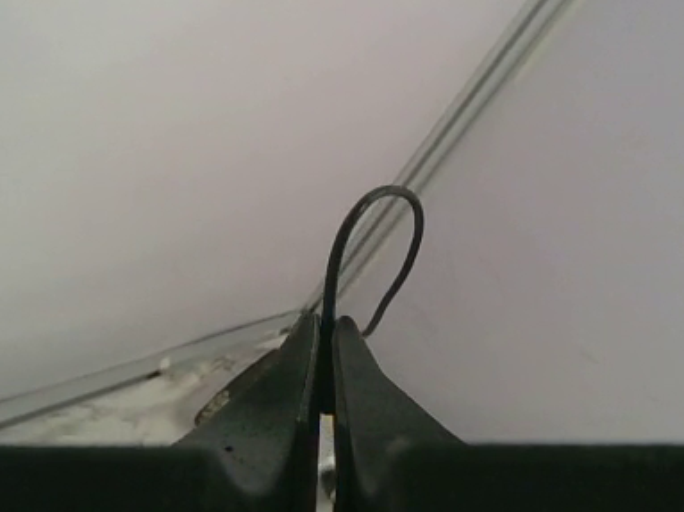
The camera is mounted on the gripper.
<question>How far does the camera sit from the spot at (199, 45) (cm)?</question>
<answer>52.0 centimeters.</answer>
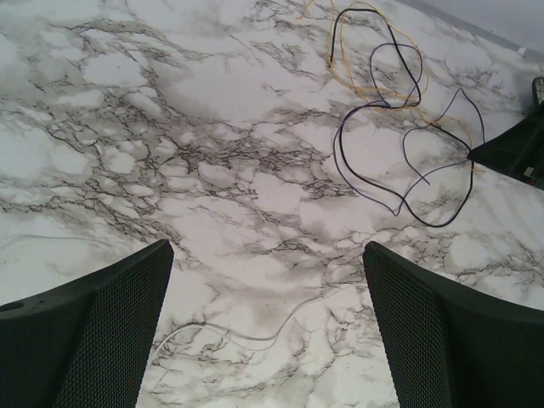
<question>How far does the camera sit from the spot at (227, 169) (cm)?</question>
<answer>34.5 centimeters.</answer>
